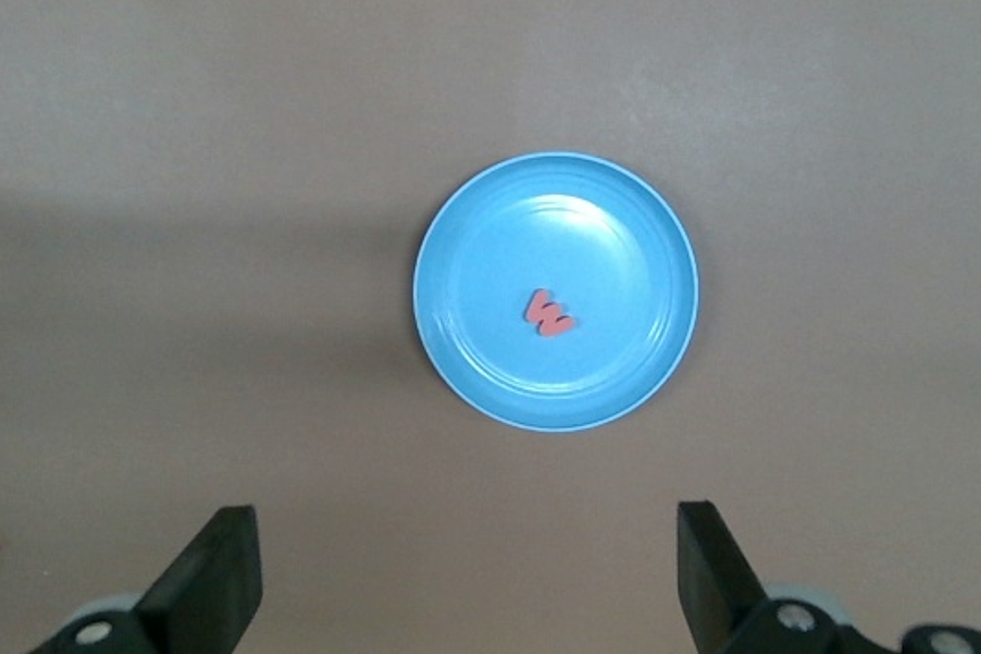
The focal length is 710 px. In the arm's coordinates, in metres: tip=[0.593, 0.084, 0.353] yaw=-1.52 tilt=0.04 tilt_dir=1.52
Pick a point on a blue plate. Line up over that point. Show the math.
Blue plate: at (555, 270)
Going straight down, the gripper lands at: (517, 283)
Error right in the picture ≈ 0.027 m
Error up in the picture ≈ 0.009 m
Picture right, in the arm's axes = (cos(yaw), sin(yaw)) = (cos(-1.52), sin(-1.52)) = (0.051, -0.999)
Picture up, in the arm's axes = (-sin(yaw), cos(yaw)) = (0.999, 0.051)
Move = error right × picture right + error up × picture up = 0.027 × (0.051, -0.999) + 0.009 × (0.999, 0.051) = (0.010, -0.027) m
Target = tip + move = (0.593, 0.084) + (0.010, -0.027) = (0.603, 0.057) m
Distance to move = √(0.010² + (-0.027)²) = 0.029 m
Lined up before moving (within 0.02 m)? 0.029 ≥ 0.02, so no
